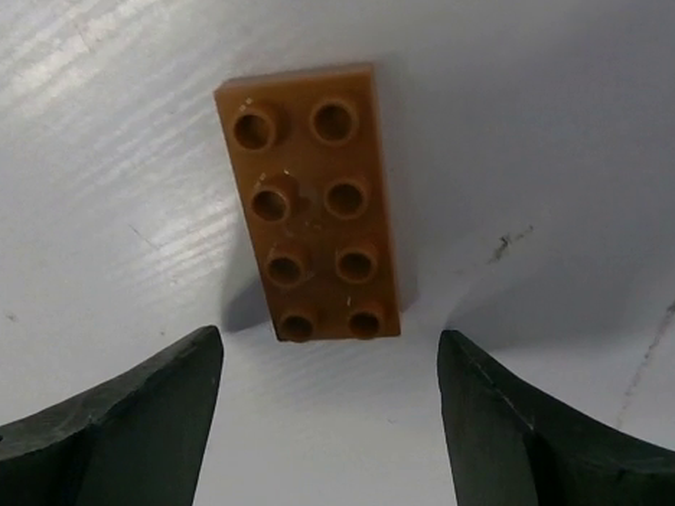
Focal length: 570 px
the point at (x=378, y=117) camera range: 113 millimetres.
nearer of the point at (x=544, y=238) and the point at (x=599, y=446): The point at (x=599, y=446).
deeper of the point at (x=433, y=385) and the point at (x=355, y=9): The point at (x=433, y=385).
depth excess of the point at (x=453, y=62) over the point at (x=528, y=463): 40 millimetres.
